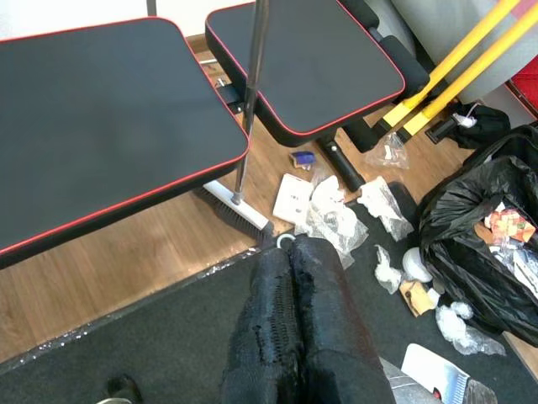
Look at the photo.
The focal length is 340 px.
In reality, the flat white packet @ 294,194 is 3.5 inches wide.
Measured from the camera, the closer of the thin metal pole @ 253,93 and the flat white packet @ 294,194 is the thin metal pole.
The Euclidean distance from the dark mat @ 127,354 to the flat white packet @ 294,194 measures 21.5 inches.
